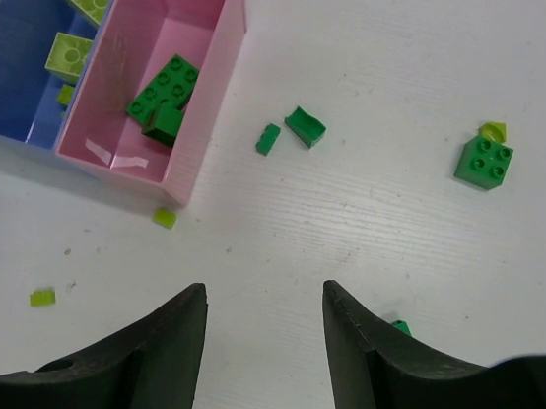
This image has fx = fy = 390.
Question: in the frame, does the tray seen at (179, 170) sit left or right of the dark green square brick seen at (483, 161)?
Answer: Left

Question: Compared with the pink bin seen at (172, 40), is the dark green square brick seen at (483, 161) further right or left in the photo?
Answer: Right

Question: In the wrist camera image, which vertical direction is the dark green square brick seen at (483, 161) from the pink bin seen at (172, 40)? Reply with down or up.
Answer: Down

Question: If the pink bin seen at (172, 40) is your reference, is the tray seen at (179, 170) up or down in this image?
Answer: Down

